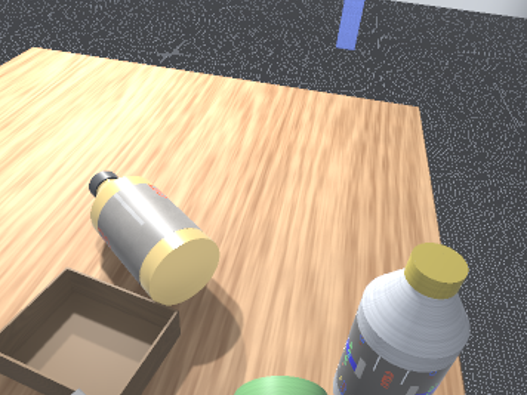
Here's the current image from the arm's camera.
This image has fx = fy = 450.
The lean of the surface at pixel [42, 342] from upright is 90°.
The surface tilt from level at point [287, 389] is 2°.
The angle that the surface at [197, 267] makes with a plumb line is 0°.
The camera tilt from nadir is 53°.
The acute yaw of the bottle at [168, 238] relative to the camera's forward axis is 44°.
